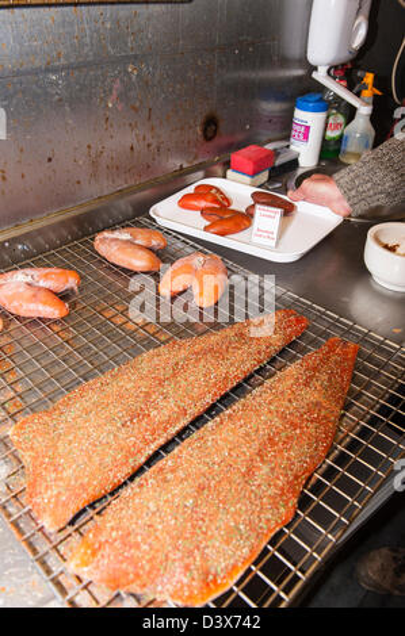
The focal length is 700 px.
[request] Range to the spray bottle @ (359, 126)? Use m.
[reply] 1.711 m
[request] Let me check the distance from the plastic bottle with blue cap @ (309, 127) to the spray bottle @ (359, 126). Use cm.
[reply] 13.8 cm
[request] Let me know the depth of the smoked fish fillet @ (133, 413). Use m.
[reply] 0.986 m
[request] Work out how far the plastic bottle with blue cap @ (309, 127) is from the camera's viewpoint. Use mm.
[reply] 1666 mm
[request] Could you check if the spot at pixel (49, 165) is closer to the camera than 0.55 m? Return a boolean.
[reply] false
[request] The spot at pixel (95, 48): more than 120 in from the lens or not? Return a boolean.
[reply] false
